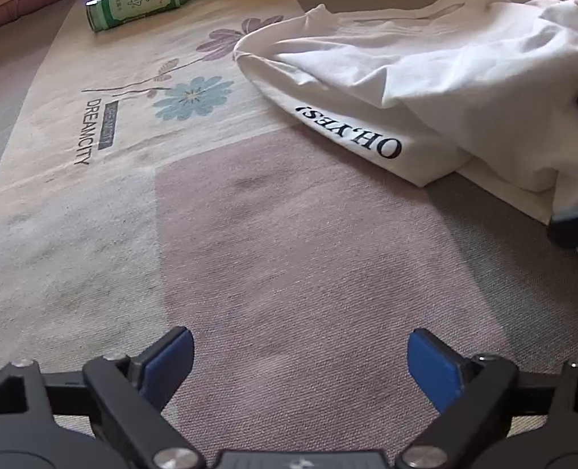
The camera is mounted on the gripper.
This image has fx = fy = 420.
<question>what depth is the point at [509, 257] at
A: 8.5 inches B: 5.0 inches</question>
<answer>A: 8.5 inches</answer>
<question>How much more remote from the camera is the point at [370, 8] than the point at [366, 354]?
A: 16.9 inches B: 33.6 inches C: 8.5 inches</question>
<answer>C: 8.5 inches</answer>
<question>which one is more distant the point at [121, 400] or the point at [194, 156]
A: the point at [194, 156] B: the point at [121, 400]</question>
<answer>A: the point at [194, 156]</answer>
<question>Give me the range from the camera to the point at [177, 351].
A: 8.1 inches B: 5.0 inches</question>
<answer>B: 5.0 inches</answer>
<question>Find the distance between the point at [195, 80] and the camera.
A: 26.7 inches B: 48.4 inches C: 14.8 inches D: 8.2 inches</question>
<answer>C: 14.8 inches</answer>
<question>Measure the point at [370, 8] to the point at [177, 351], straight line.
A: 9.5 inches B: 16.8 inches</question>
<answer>B: 16.8 inches</answer>
